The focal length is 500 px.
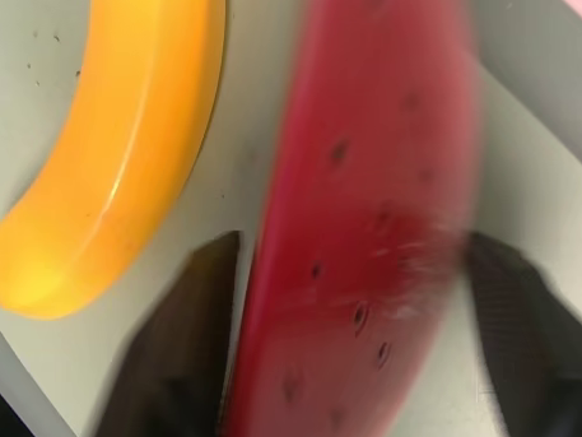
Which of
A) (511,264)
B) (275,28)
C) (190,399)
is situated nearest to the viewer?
(190,399)

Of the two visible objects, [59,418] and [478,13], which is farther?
[59,418]

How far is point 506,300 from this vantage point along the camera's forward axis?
109mm

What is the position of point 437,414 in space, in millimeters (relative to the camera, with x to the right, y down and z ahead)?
(41, 55, 138)

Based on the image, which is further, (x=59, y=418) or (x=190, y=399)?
(x=59, y=418)

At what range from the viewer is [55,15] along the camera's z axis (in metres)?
0.167

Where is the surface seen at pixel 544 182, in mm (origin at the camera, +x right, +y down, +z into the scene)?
(62, -9, 120)

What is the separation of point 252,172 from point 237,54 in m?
0.034

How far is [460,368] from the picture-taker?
13.4cm

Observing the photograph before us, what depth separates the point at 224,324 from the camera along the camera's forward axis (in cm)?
11.1

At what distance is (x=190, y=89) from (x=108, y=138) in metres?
0.024

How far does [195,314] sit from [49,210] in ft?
0.230

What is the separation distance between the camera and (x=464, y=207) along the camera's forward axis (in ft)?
0.418

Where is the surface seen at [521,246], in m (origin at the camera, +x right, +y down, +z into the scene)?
(0.058, 0.007, 0.124)

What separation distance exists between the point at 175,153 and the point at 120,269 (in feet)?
0.141

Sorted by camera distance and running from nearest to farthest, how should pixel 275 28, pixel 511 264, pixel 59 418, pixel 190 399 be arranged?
pixel 190 399 → pixel 511 264 → pixel 275 28 → pixel 59 418

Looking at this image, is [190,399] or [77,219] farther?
[77,219]

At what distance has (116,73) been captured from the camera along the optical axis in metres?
0.126

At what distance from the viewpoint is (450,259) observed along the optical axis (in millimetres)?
132

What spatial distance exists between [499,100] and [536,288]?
4.8 centimetres

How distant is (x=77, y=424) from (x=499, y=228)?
162 mm

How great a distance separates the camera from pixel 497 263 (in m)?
0.115

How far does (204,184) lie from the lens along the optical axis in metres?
0.155
